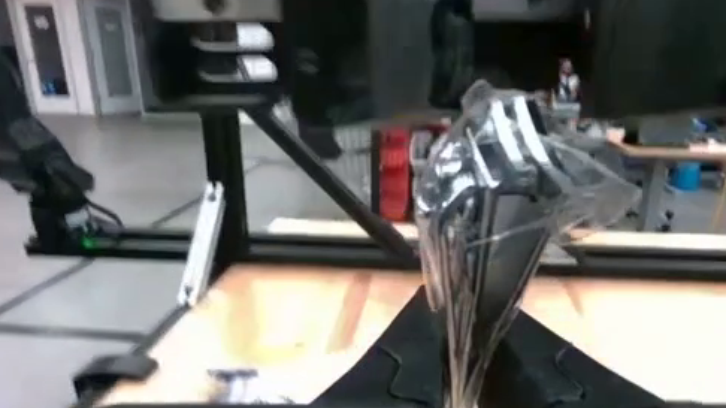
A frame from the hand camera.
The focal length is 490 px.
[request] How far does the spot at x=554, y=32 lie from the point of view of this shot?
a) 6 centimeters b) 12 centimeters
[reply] b
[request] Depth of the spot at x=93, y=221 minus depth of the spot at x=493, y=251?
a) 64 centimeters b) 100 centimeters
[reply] a
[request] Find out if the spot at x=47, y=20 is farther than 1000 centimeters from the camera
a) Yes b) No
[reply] b
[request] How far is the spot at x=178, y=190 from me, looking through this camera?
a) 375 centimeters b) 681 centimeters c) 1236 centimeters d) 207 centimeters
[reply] a
